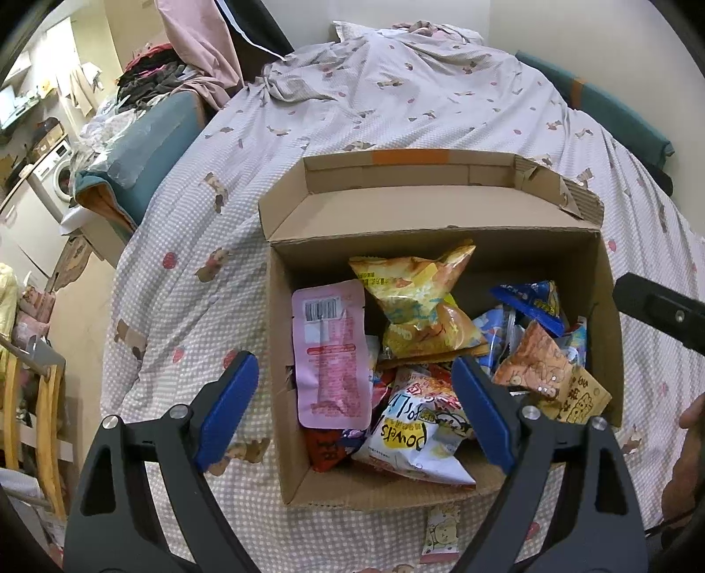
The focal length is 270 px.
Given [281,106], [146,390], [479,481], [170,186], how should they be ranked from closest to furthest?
[479,481] < [146,390] < [170,186] < [281,106]

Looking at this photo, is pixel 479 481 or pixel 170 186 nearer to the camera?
pixel 479 481

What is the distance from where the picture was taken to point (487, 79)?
718 mm

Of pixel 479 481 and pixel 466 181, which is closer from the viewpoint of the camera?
pixel 479 481

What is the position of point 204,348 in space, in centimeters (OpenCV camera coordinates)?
(-17.8, 7.9, 28.1)

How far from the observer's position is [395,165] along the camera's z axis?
0.314 m

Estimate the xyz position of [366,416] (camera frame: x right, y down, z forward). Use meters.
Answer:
(0.009, 0.093, 0.173)

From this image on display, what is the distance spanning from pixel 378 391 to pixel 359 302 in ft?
0.231

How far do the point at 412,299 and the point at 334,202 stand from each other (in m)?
0.149

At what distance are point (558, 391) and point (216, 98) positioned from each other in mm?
941

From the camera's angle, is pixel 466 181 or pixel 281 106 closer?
pixel 466 181

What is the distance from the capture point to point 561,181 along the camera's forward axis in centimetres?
21.5

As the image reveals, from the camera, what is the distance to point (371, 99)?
664mm

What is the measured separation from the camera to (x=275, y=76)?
0.752 m

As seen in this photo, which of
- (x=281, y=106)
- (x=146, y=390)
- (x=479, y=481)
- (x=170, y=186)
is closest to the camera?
(x=479, y=481)

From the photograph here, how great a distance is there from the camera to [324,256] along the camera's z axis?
0.643ft

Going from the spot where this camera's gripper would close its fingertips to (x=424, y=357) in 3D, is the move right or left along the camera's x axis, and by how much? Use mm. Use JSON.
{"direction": "right", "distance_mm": 53}

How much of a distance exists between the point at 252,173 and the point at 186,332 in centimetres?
30.6

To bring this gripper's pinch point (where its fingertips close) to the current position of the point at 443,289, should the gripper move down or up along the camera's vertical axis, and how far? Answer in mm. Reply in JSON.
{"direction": "up", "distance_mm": 31}

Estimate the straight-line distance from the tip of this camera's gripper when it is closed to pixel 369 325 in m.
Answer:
0.072

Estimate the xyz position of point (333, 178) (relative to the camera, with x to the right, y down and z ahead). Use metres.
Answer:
(-0.025, -0.131, 0.322)

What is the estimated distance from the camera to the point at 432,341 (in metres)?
0.167

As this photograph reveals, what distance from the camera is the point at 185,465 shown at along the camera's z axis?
46mm

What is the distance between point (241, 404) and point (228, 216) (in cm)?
33.5

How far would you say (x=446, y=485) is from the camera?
0.143 m

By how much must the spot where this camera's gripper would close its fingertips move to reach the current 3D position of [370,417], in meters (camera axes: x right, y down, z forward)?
(0.012, 0.059, 0.042)

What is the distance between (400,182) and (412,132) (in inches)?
9.45
